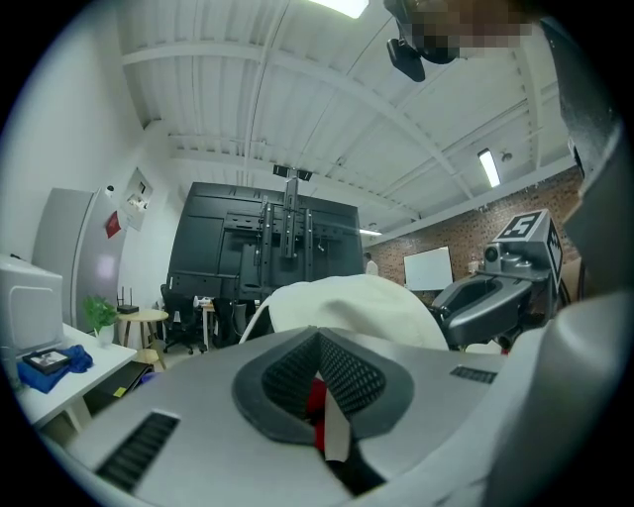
Is the distance from the camera to the spot at 215,201 smaller than the distance from the camera to the spot at 399,236?
Yes.

Compute the norm of the vector from the spot at 215,201 to the spot at 360,199.
Around 9.8 feet.

Let me know the depth of the spot at 230,163.
Around 6.3 feet.

I'm trying to tell which is farther from the camera, the spot at 250,263 or the spot at 450,184.
The spot at 450,184.

